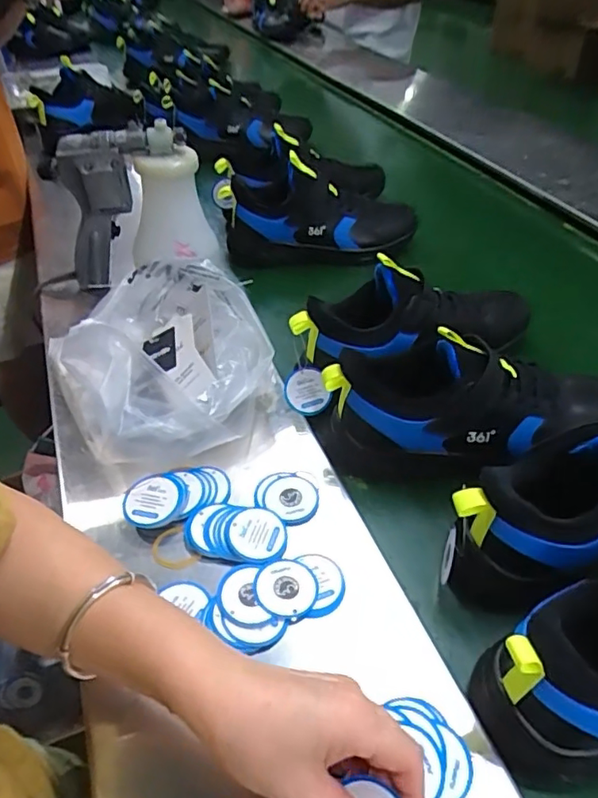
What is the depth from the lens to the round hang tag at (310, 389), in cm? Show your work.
Edge pixels: (307, 367), (307, 417)
Physical span across the line of sight ≈ 5.2 cm
Apparent span = 417 - 367 = 50 px
Focal length ≈ 560 px
Depth = focal length · physical span / apparent span = 560 · 5.2 / 50 = 58.2 cm
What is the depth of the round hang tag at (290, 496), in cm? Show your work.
Edge pixels: (260, 500), (319, 499)
Physical span across the line of sight ≈ 5.2 cm
Apparent span = √((319 - 260)² + (500 - 499)²) = 59 px
Depth = focal length · physical span / apparent span = 560 · 5.2 / 59 = 49.4 cm
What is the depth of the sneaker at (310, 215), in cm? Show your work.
Edge pixels: (227, 225), (417, 218)
Physical span across the line of sight ≈ 27.8 cm
Apparent span = √((417 - 227)² + (225 - 218)²) = 190 px
Depth = focal length · physical span / apparent span = 560 · 27.8 / 190 = 81.9 cm
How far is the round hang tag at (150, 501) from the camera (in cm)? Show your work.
Edge pixels: (122, 501), (185, 501)
Physical span across the line of sight ≈ 5.4 cm
Apparent span = 185 - 122 = 63 px
Depth = focal length · physical span / apparent span = 560 · 5.4 / 63 = 48.0 cm
